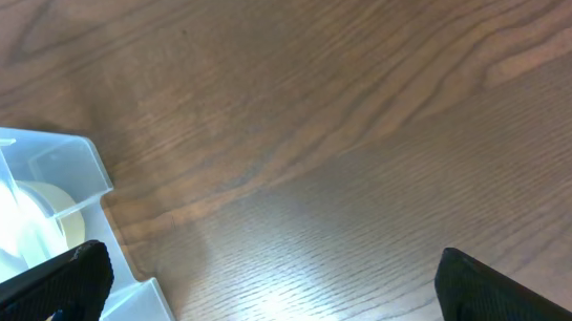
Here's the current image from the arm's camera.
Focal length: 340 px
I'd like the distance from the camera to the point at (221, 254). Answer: approximately 34.8 centimetres
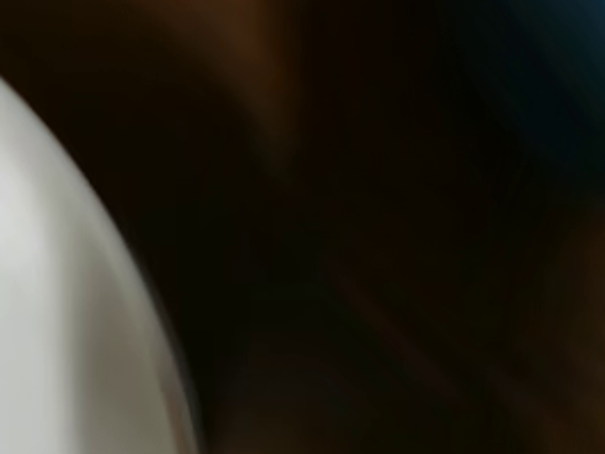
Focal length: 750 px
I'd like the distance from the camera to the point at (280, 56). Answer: approximately 20.3 centimetres
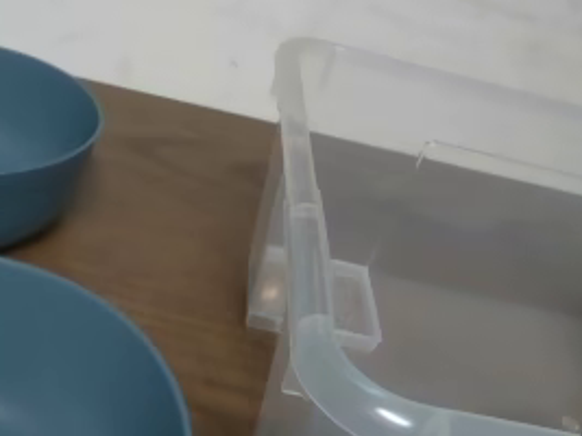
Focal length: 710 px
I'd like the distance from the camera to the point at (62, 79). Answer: approximately 42.7 centimetres
